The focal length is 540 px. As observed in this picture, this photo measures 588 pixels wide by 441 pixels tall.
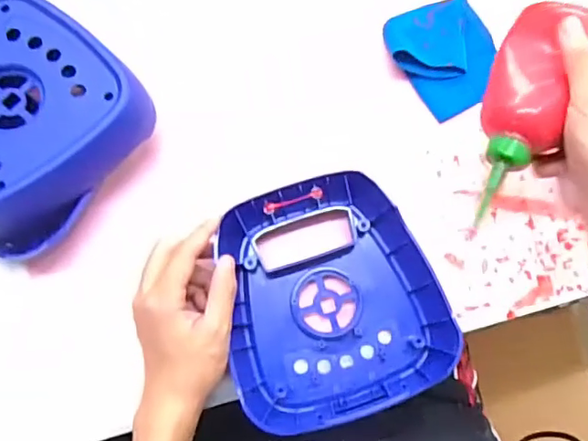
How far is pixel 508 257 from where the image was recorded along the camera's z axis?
45.2 cm

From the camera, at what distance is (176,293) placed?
14.49 inches

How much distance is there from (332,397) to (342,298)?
7.7 centimetres

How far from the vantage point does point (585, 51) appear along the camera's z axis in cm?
35.0

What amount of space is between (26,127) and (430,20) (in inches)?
13.81

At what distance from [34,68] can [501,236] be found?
0.400 metres

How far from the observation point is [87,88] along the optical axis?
41.1cm

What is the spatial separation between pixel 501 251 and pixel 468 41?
0.633 feet

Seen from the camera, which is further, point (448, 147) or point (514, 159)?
point (448, 147)

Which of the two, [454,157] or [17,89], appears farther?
[454,157]

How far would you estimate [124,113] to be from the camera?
1.355 feet

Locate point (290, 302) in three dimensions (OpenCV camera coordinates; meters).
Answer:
(-0.003, 0.066, 0.428)

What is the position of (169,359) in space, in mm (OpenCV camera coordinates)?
(-86, 96, 368)

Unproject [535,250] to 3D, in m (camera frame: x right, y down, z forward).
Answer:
(0.204, 0.026, 0.453)

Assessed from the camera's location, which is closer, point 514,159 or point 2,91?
point 514,159

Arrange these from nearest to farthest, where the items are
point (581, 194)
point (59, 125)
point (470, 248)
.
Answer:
1. point (581, 194)
2. point (59, 125)
3. point (470, 248)

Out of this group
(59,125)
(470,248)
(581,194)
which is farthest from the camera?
(470,248)

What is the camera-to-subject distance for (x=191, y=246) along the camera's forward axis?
0.385 metres

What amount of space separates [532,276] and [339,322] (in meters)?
0.170

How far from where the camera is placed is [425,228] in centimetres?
46.1

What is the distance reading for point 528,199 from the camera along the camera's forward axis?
0.462 m

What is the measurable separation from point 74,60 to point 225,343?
0.246 metres

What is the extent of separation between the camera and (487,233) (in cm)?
45.7
